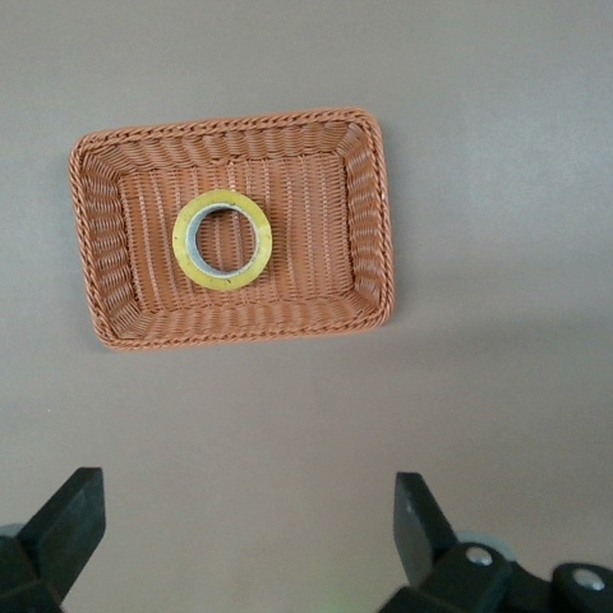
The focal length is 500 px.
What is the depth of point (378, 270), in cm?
55.9
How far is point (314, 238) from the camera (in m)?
0.605
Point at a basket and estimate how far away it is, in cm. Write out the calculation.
Position in the image: (233, 333)
Edge pixels: (80, 243), (388, 217)
Apparent span = sqrt((388 - 80)^2 + (243 - 217)^2) = 309 px
Actual span ≈ 34.3 cm
Depth = focal length * actual span / apparent span = 500 * 34.3 / 309 = 55.5 cm
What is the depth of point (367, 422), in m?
0.641
